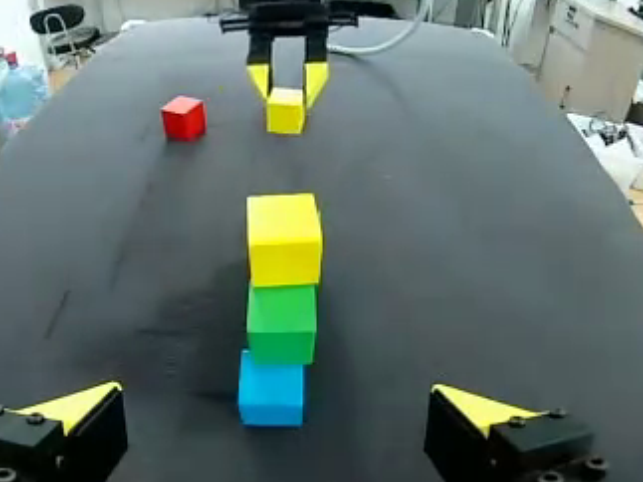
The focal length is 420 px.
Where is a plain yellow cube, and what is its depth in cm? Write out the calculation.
Location: (283, 224)
Edges: (284, 196), (284, 285)
Size in pixels = 285 - 196 = 89 px
Real size ~ 4.1 cm
Depth = focal length * real size / size in pixels = 420 * 4.1 / 89 = 19.3 cm
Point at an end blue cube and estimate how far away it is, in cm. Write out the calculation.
Location: (269, 389)
Edges: (239, 388), (303, 388)
Size in pixels = 303 - 239 = 64 px
Real size ~ 3.0 cm
Depth = focal length * real size / size in pixels = 420 * 3.0 / 64 = 19.7 cm
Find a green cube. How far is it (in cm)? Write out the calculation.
Location: (279, 313)
Edges: (281, 287), (281, 363)
Size in pixels = 363 - 287 = 76 px
Real size ~ 3.6 cm
Depth = focal length * real size / size in pixels = 420 * 3.6 / 76 = 19.9 cm
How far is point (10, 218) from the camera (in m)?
0.32
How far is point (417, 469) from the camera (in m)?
0.18
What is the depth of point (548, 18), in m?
1.62
